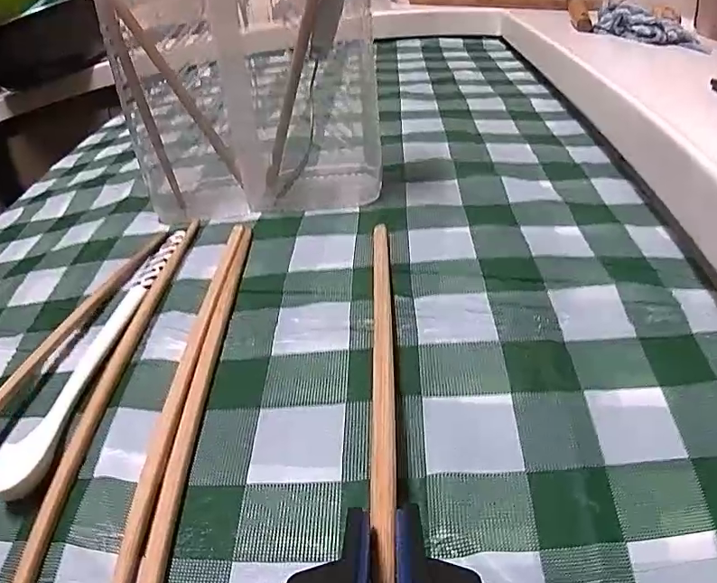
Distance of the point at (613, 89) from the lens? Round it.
Its depth is about 31 centimetres.
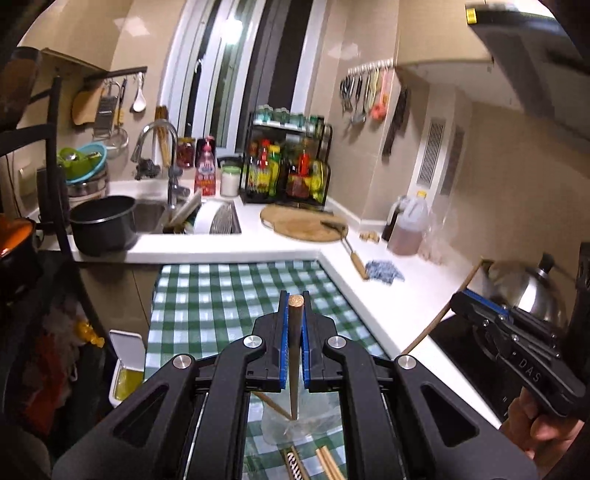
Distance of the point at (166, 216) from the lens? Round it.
Its depth is about 80 centimetres.
